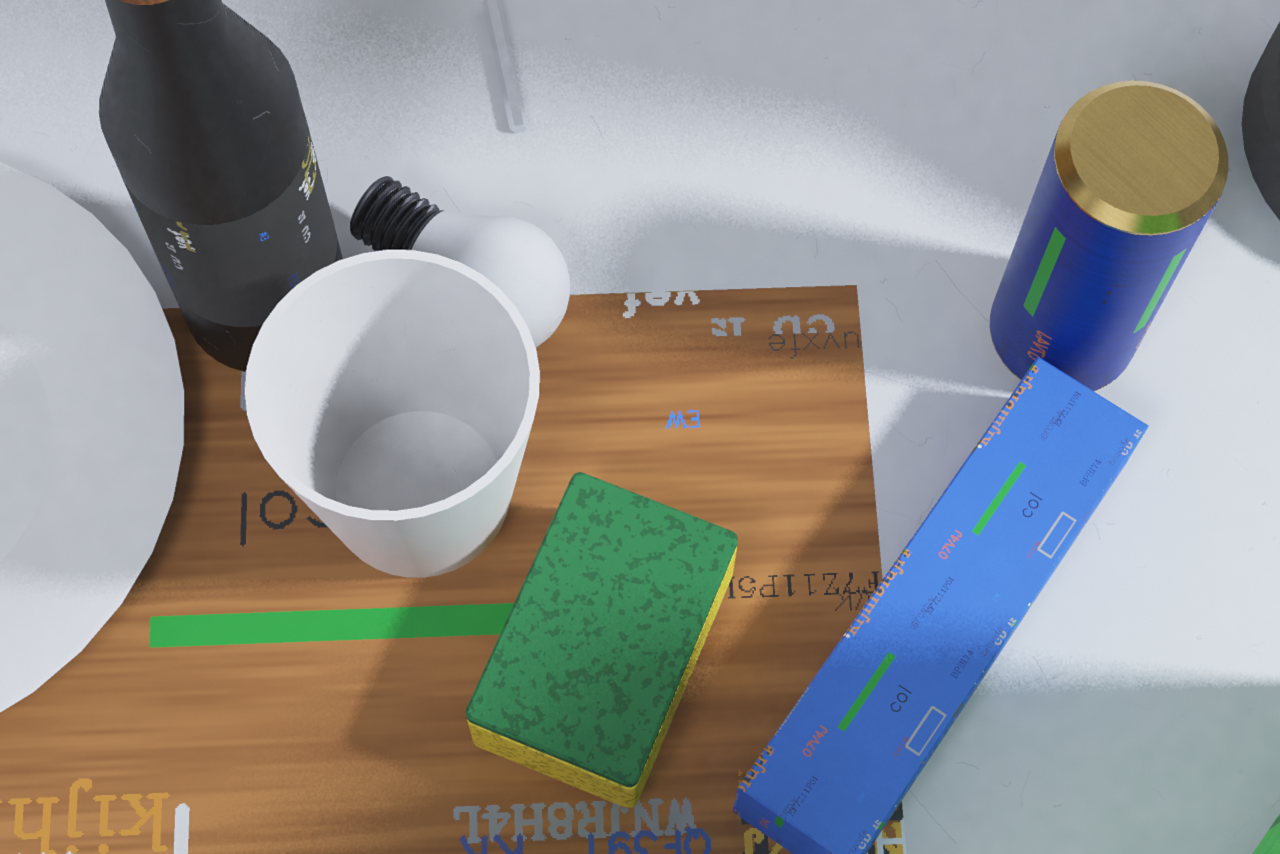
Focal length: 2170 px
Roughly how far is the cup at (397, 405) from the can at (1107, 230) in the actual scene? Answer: 25.4 cm
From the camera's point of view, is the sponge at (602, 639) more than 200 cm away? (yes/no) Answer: No
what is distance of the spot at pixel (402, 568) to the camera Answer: 72.9 cm
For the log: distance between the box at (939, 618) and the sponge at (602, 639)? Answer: 10.9 cm
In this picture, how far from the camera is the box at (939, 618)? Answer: 70.3 cm
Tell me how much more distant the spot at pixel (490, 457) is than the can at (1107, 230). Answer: 10.2 cm
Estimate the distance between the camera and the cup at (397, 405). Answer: 75.9 cm
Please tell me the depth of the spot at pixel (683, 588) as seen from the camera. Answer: 70.5 cm
